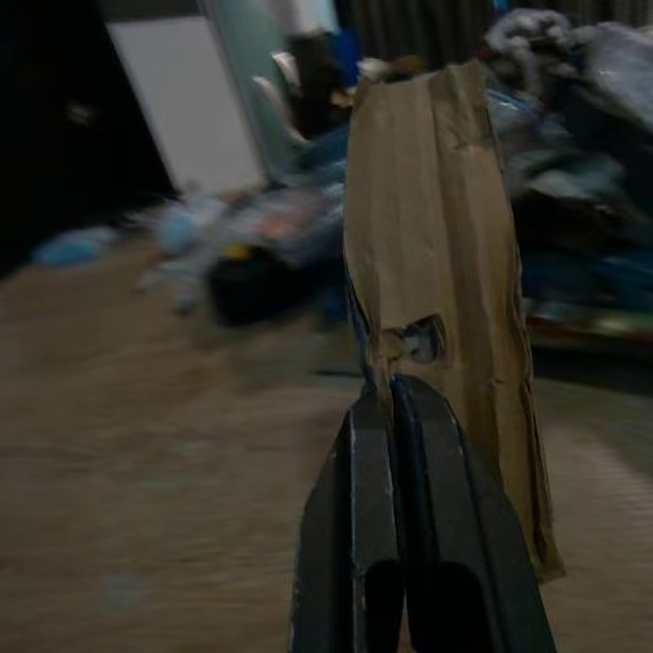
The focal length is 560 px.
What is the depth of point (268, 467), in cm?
25.1
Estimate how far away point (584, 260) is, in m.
0.28
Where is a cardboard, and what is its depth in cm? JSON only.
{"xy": [431, 248], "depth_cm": 13.8}
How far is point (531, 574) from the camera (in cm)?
6.7
